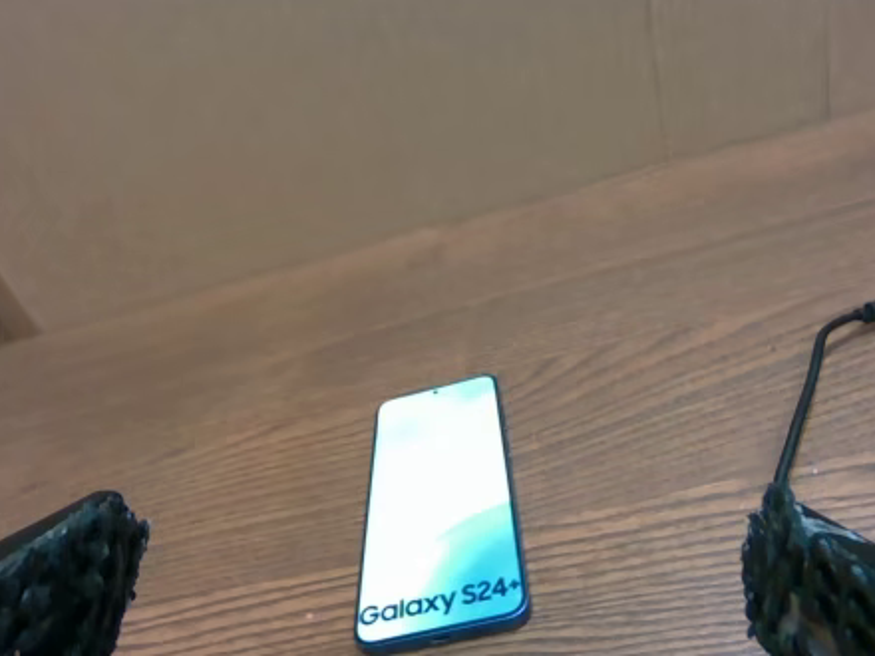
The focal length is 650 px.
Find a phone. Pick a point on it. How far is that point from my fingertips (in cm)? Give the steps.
Where the fingertips would meet: pixel (444, 528), depth ≈ 9.5 cm
Phone: pixel (442, 585), depth ≈ 27.3 cm
Ahead = object depth - fingertip depth = 27.3 - 9.5 = 17.8 cm
Right of the fingertips ≈ -0.3 cm
Down from the fingertips ≈ 8.8 cm
Distance = √(ahead² + right² + down²) = √(17.8² + (-0.3)² + 8.8²) = 19.9 cm
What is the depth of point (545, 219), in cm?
57.0
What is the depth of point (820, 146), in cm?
53.5
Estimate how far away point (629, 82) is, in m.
0.568
